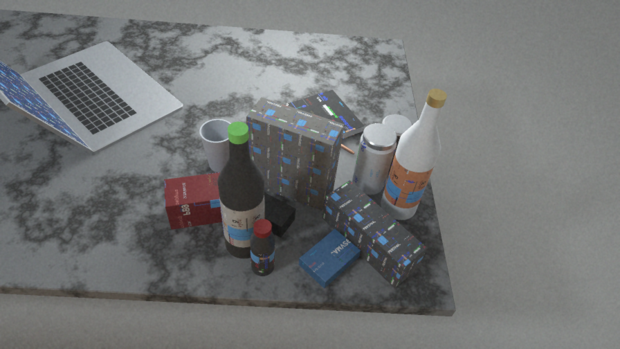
Please give distance of the jar at <374, 158> from the bottle at <240, 192>. Answer in mm. 301 mm
Given the jar at <374, 158> and the bottle at <240, 192>, return the one farther from the camera. the jar
Measure how far the laptop at <88, 97> and the point at <63, 78> are from each other. Answer in mm. 105 mm
